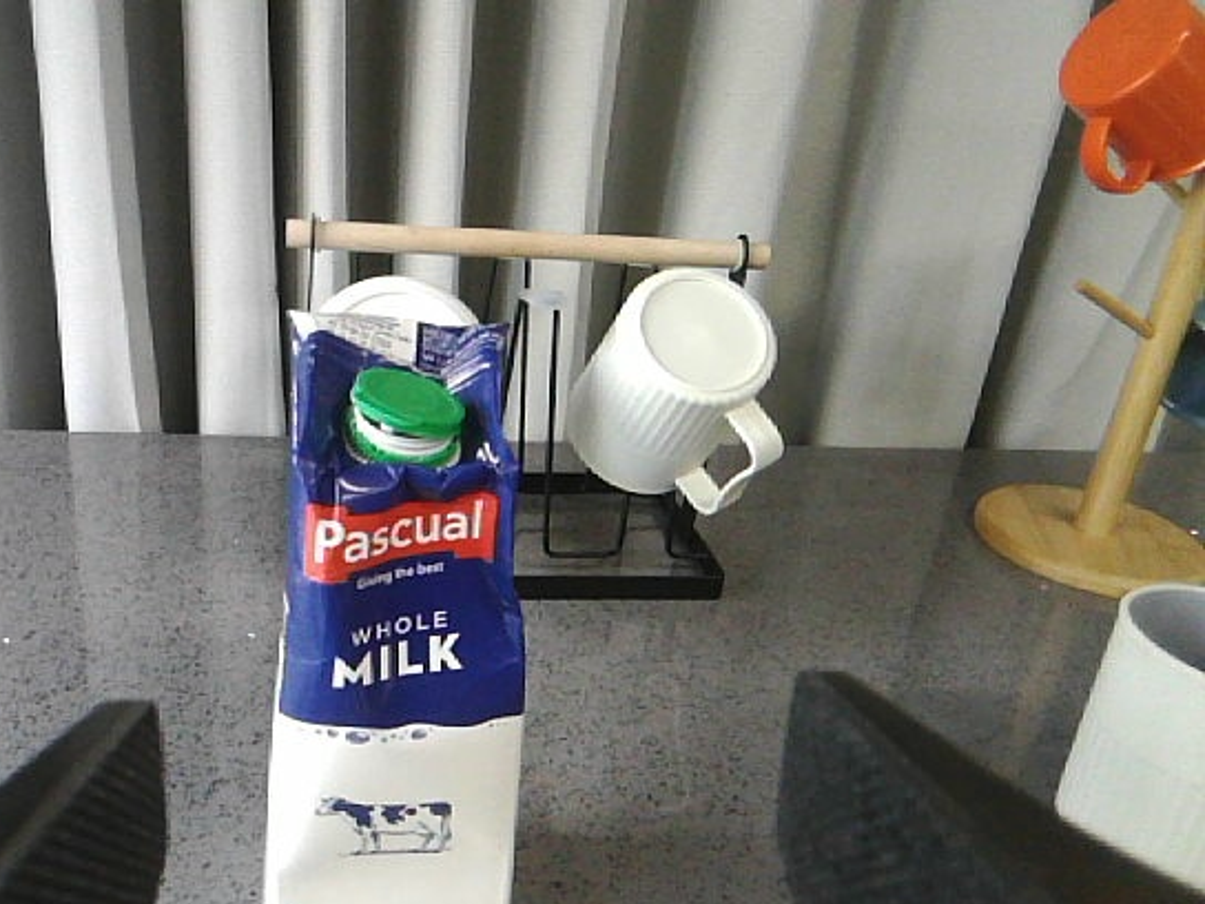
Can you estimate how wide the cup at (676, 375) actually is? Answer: about 99 mm
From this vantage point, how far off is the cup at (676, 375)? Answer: about 496 mm
